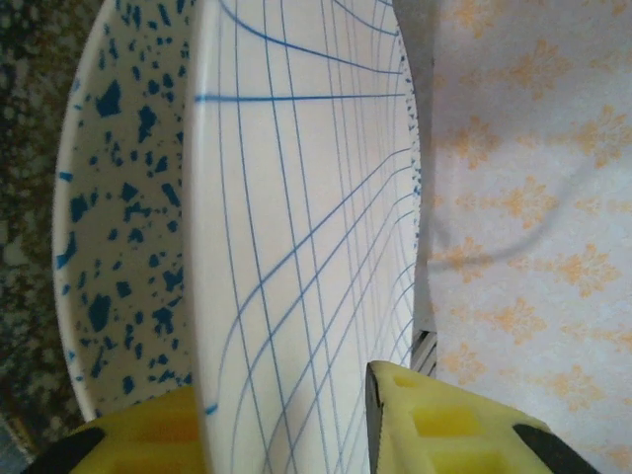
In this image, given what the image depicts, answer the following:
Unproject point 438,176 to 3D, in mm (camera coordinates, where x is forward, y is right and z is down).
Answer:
(481, 158, -77)

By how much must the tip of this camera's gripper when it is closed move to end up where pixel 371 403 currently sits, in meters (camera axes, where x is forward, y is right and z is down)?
(-0.009, 0.012, 0.001)

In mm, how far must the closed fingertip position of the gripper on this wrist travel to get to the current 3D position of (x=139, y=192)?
64

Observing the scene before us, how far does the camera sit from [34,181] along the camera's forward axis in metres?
0.081

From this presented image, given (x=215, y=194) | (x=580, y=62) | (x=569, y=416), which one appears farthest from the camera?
(x=569, y=416)

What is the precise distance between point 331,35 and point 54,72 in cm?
8.9

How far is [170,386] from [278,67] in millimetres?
92

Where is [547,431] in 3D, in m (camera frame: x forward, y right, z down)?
(0.060, 0.037, 0.030)

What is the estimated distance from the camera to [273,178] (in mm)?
97

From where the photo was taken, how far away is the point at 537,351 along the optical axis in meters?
0.462

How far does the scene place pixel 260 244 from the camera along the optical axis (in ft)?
0.295

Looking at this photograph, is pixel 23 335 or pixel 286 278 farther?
pixel 286 278

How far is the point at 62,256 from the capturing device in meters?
0.079

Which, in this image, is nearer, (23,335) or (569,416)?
(23,335)

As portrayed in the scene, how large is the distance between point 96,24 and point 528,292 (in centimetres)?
49.2

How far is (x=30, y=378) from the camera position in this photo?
0.259 ft

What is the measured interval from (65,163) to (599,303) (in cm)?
50.8

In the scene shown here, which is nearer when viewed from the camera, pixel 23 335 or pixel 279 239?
pixel 23 335

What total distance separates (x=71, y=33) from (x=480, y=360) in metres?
0.536

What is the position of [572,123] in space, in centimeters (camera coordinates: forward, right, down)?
(40.2, 27.3, -11.9)

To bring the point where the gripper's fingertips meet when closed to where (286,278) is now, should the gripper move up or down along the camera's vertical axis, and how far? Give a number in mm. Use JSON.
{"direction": "up", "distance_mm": 24}

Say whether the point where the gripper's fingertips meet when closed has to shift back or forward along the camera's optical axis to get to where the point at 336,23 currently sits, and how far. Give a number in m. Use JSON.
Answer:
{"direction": "forward", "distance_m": 0.046}

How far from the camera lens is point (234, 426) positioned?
69 mm

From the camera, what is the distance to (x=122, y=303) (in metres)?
0.095

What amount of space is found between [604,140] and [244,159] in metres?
0.447

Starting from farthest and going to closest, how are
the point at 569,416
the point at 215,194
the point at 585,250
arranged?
1. the point at 569,416
2. the point at 585,250
3. the point at 215,194

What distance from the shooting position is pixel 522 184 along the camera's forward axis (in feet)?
1.430
